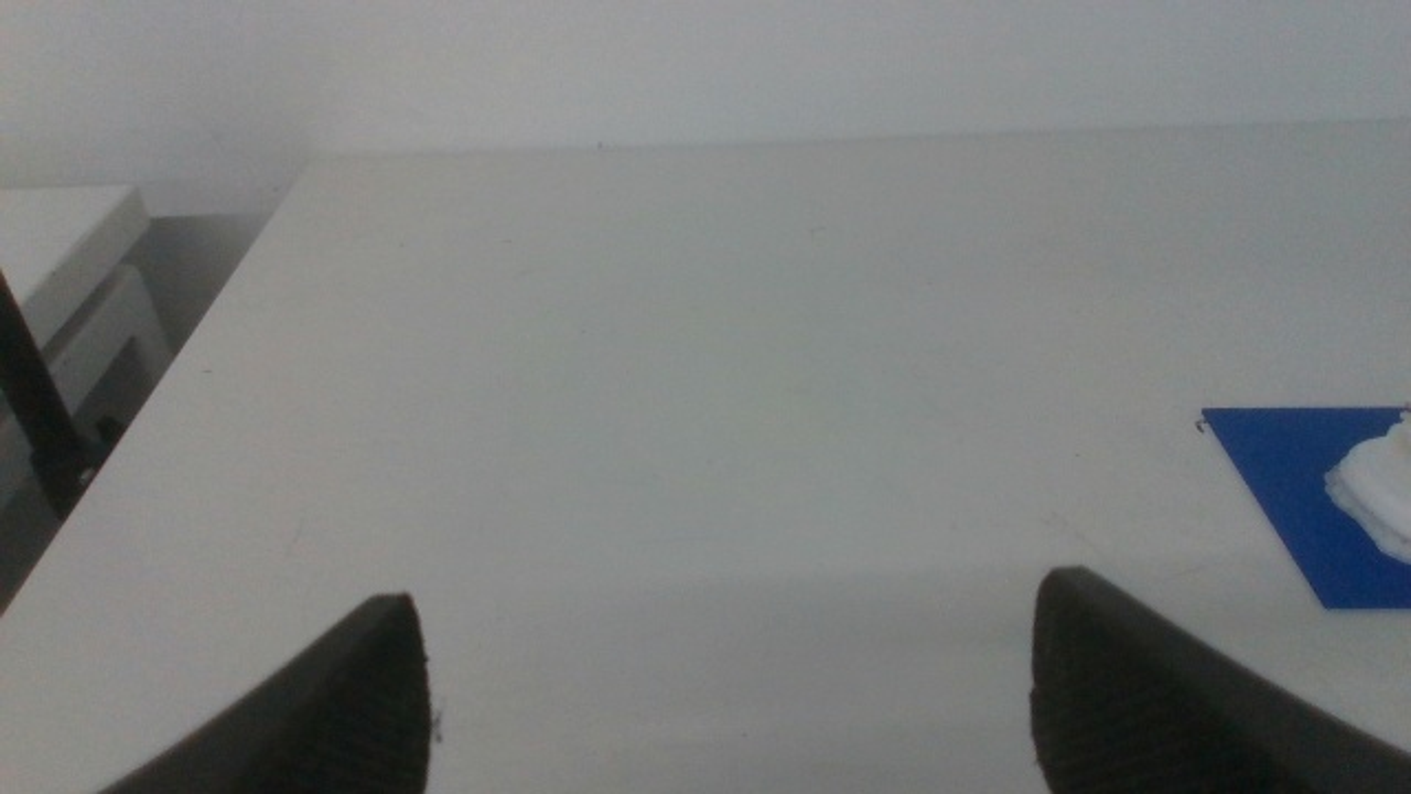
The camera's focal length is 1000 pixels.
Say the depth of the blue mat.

13.9 inches

